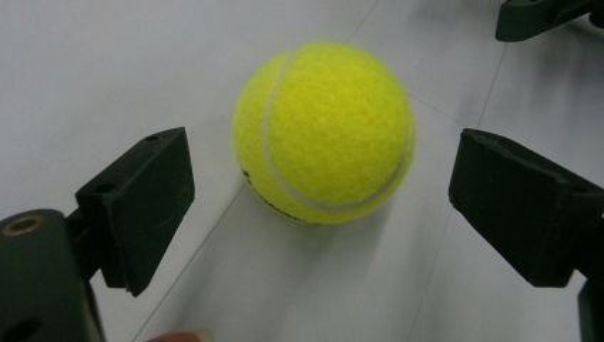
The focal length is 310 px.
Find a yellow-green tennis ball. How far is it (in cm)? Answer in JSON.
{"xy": [324, 127], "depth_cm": 8.9}
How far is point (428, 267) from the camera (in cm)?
14.1
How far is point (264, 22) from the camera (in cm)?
18.8
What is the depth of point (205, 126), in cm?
15.1
